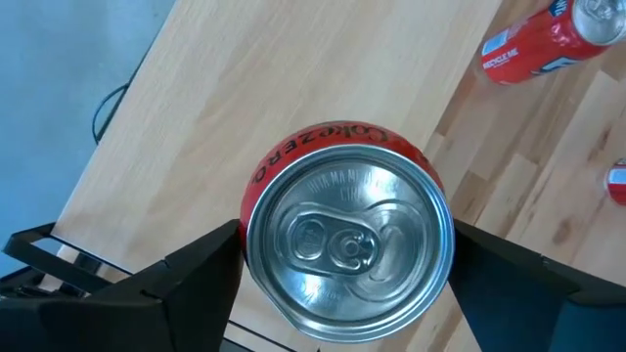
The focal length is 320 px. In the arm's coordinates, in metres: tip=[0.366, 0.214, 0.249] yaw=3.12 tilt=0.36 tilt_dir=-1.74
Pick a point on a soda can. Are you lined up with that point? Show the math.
Soda can: at (348, 225)
Going straight down, the gripper lands at: (344, 234)
Gap right in the picture ≈ -0.003 m
Gap up in the picture ≈ 0.007 m
Picture right, in the arm's axes = (cos(yaw), sin(yaw)) = (cos(3.12), sin(3.12)) = (-1.000, 0.022)
Picture up, in the arm's axes = (-sin(yaw), cos(yaw)) = (-0.022, -1.000)
Move = gap right · picture right + gap up · picture up = -0.003 · (-1.000, 0.022) + 0.007 · (-0.022, -1.000) = (0.003, -0.007) m
Target = tip + move = (0.366, 0.214) + (0.003, -0.007) = (0.369, 0.207) m
Distance to move = √(0.003² + (-0.007)²) = 0.008 m
Lined up (within 0.02 m)? 0.008 < 0.02, so yes
